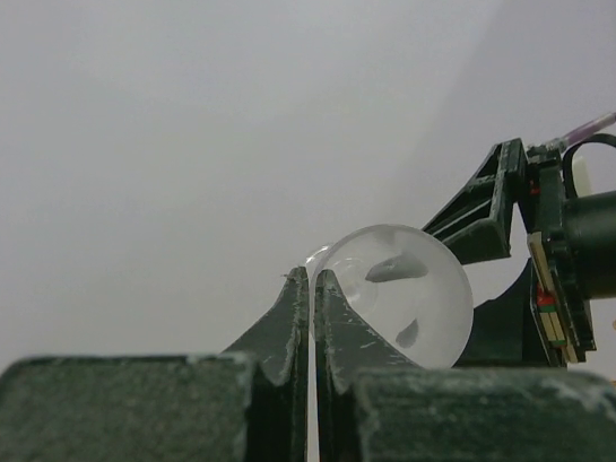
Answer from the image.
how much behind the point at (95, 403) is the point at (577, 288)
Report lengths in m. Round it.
0.18
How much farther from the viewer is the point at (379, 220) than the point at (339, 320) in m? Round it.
0.50
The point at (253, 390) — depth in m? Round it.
0.04
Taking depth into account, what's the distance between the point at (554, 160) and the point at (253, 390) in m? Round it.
0.27
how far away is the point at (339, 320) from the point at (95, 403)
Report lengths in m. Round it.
0.07
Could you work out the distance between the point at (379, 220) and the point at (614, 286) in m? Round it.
0.39
